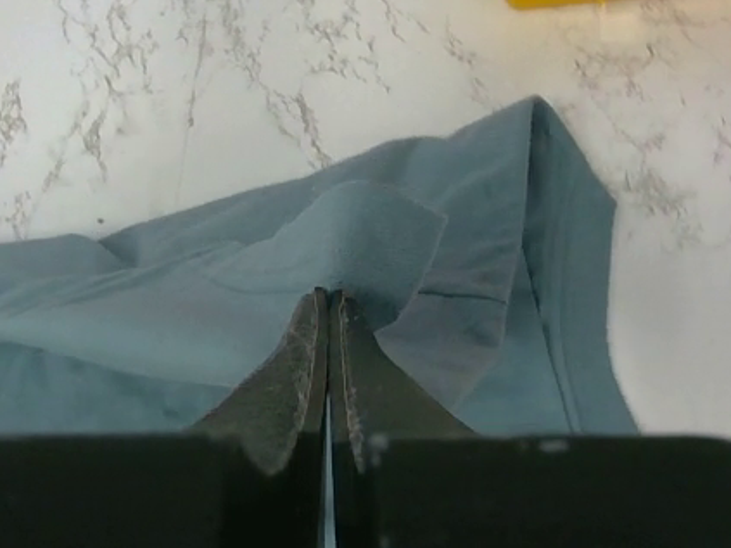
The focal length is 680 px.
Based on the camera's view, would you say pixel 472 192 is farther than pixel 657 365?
Yes

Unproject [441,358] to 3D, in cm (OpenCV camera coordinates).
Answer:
(3.6, 4.0, 32.8)

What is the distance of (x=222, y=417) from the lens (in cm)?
8.5

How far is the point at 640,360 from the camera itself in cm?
31.1

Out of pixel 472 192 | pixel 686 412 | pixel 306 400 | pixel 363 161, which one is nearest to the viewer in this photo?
pixel 306 400

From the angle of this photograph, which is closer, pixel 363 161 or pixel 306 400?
pixel 306 400

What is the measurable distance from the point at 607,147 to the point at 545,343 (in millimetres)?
104

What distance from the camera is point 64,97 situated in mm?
449

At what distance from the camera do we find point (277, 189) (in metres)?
0.380

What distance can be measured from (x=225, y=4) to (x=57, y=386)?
26.2 centimetres

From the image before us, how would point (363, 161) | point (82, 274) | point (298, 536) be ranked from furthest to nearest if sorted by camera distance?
1. point (82, 274)
2. point (363, 161)
3. point (298, 536)

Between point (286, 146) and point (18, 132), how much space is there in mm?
206

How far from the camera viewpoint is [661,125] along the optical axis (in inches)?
13.19

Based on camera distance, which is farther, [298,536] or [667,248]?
[667,248]

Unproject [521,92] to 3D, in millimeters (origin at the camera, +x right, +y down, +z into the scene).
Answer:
(84, -98, 360)

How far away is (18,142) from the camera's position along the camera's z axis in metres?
0.450

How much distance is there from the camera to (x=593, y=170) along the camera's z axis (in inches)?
13.34

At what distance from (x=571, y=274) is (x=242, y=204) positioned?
181 millimetres

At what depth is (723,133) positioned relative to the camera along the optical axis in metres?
0.326

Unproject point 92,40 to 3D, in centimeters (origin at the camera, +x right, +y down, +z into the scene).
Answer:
(-19.3, -16.5, 45.7)

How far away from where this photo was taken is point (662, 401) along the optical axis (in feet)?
0.998

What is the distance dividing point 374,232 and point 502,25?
0.869 ft

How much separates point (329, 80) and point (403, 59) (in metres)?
0.046
